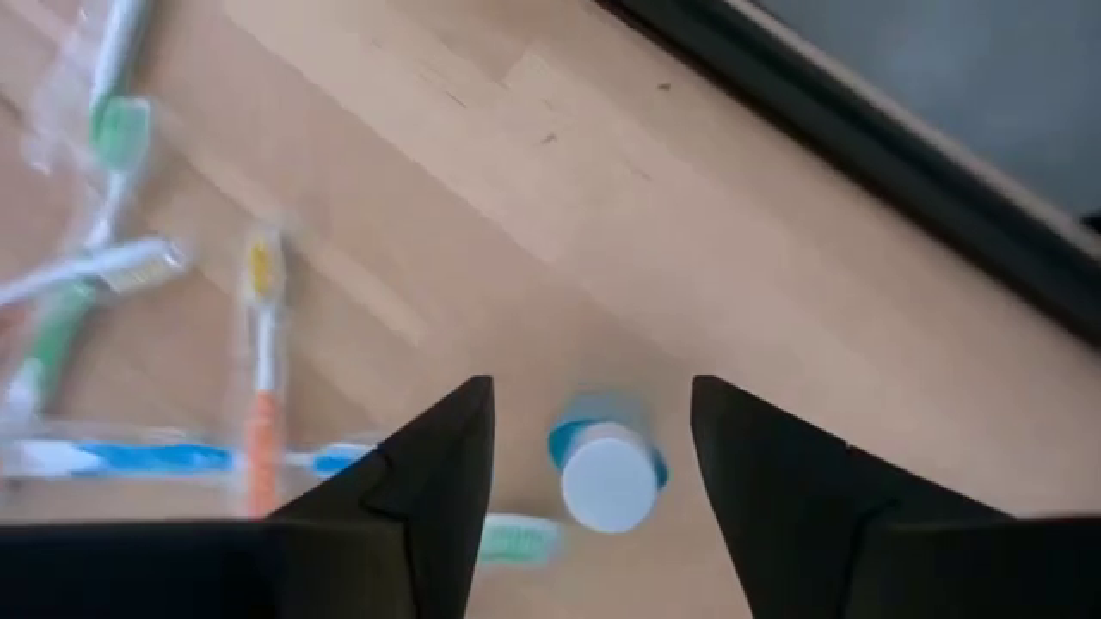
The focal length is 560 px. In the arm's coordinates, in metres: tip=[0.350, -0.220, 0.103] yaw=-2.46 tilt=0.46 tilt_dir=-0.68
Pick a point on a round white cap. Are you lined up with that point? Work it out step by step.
Round white cap: at (609, 475)
Spot straight below the gripper: (603, 378)
Offset right in the image ≈ 0.002 m
Offset up in the image ≈ -0.020 m
Image right, in the arm's axes = (cos(yaw), sin(yaw)) = (cos(-2.46), sin(-2.46)) = (-0.777, -0.630)
Image up, in the arm's axes = (-sin(yaw), cos(yaw)) = (0.630, -0.777)
Move = offset right · image right + offset up · image up = 0.002 · (-0.777, -0.630) + (-0.020) · (0.630, -0.777) = (-0.014, 0.014) m
New position = tip + move = (0.350, -0.220) + (-0.014, 0.014) = (0.336, -0.206) m
Length of the move = √((-0.014)² + 0.014²) = 0.01980 m
Lined up (within 0.02 m)? 0.01980 < 0.02, so yes
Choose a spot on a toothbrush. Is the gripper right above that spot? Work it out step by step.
Toothbrush: at (265, 269)
Spot straight below the gripper: (603, 378)
Offset right in the image ≈ -0.140 m
Offset up in the image ≈ 0.044 m
Image right, in the arm's axes = (cos(yaw), sin(yaw)) = (cos(-2.46), sin(-2.46)) = (-0.777, -0.630)
Image up, in the arm's axes = (-sin(yaw), cos(yaw)) = (0.630, -0.777)
Move = offset right · image right + offset up · image up = -0.140 · (-0.777, -0.630) + 0.044 · (0.630, -0.777) = (0.137, 0.054) m
New position = tip + move = (0.350, -0.220) + (0.137, 0.054) = (0.487, -0.166) m
Length of the move = √(0.137² + 0.054²) = 0.147 m
Lined up (within 0.02 m)? 0.147 ≥ 0.02, so no
